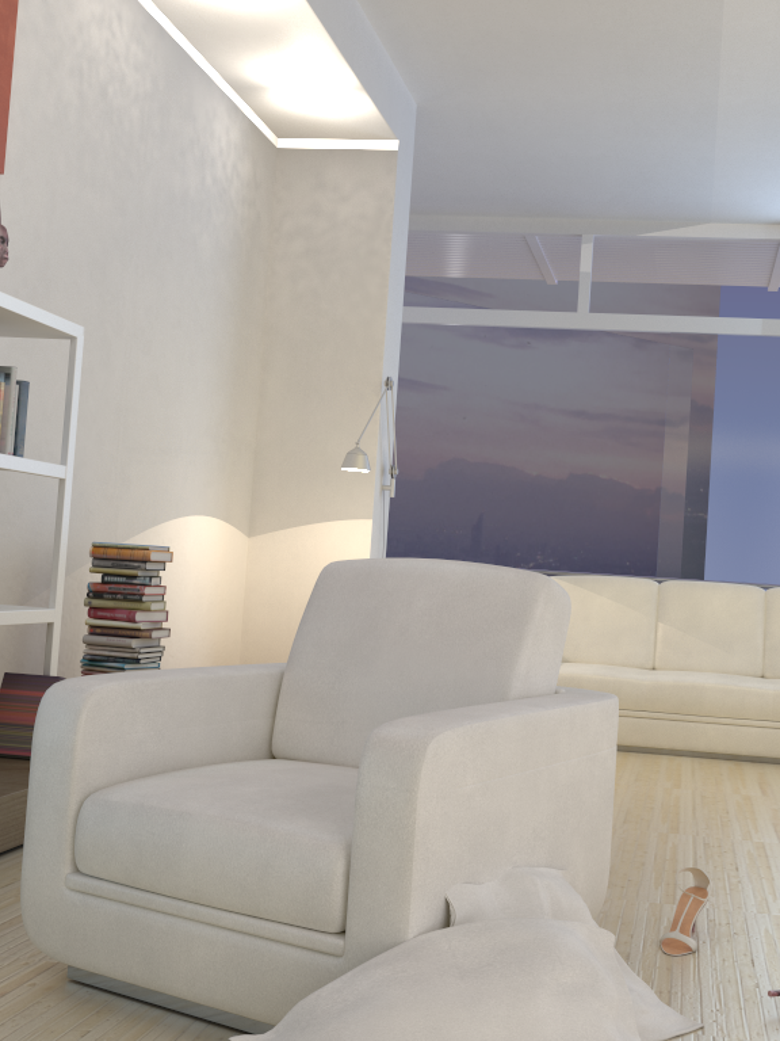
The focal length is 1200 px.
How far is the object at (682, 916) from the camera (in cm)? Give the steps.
Endpoints: (696, 867), (676, 956)
True size ~ 21.5 cm
Size in the image = sqrt((696 - 676)**2 + (956 - 867)**2) = 91 px
Distance = focal length * true size / size in the image = 1200 * 21.5 / 91 = 283.5 cm
